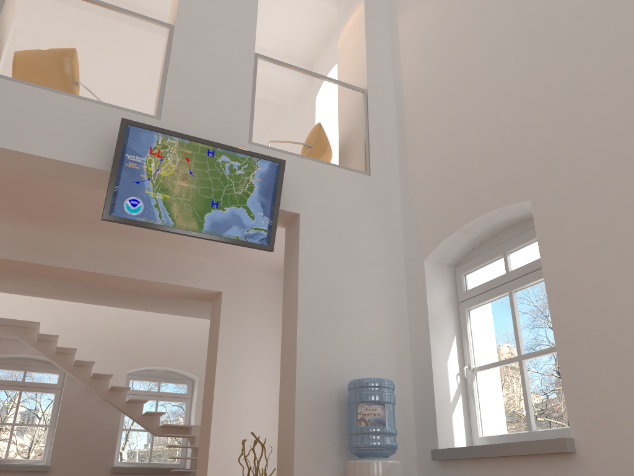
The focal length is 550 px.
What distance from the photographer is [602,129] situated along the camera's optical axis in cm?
352

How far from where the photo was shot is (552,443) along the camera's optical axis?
131 inches

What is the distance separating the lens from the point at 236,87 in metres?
5.25

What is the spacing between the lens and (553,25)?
4.09m

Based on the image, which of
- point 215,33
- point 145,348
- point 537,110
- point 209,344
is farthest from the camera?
point 145,348

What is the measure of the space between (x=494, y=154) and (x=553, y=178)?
0.71 m

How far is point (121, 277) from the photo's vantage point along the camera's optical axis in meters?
6.60

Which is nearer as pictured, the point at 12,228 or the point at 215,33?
the point at 215,33

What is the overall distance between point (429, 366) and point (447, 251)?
104cm

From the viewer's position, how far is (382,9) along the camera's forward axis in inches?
262

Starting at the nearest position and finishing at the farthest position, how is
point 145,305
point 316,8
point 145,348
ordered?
point 316,8
point 145,305
point 145,348

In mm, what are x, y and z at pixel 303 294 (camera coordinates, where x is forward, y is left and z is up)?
(4720, 114, -487)

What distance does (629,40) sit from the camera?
3.45 metres

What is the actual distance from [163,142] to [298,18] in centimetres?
452

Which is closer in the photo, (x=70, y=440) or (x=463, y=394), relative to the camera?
(x=463, y=394)

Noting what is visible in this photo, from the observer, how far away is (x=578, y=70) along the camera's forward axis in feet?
12.4

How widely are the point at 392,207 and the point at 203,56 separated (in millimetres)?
2341

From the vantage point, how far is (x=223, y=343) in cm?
679

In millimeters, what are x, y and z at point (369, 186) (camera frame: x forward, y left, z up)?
(5509, -531, 519)

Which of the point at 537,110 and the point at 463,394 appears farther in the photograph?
the point at 463,394

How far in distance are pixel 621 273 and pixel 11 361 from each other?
31.6 feet

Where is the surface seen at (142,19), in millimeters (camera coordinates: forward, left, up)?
(5089, 1621, 2023)

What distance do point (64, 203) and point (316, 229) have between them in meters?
2.74
